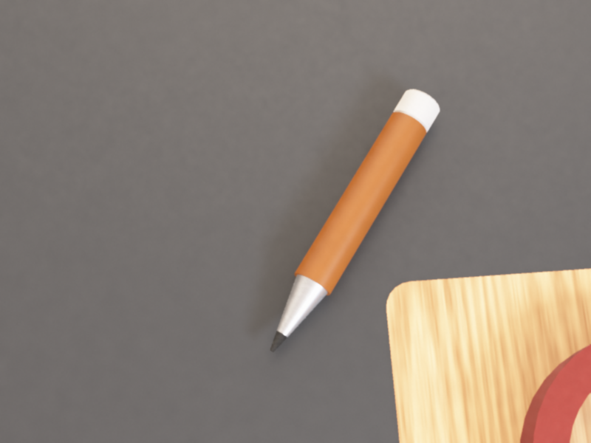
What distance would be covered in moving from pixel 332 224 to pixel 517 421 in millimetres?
112

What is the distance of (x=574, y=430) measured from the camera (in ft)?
1.361

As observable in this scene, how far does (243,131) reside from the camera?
1.478ft

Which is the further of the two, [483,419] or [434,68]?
[434,68]

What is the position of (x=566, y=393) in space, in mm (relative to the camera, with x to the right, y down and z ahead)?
(107, 68, 395)

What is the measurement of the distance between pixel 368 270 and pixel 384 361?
0.130 ft

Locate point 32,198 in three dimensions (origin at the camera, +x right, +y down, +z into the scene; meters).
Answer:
(-0.116, -0.010, 0.441)

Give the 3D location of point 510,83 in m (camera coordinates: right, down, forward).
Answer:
(0.098, -0.063, 0.457)

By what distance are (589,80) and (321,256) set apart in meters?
0.152

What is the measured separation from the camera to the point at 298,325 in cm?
41.7

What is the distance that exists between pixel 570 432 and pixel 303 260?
5.00 inches

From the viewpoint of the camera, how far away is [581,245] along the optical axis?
43.7cm

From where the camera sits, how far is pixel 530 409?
16.18 inches

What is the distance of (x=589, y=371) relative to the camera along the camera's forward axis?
1.304 feet

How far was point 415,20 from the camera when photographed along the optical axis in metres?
0.466

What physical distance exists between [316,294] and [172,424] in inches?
3.15

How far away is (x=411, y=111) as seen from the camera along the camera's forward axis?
0.435m

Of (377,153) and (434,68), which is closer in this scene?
(377,153)

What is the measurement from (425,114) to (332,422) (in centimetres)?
13.8

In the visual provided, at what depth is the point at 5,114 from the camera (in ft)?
1.484
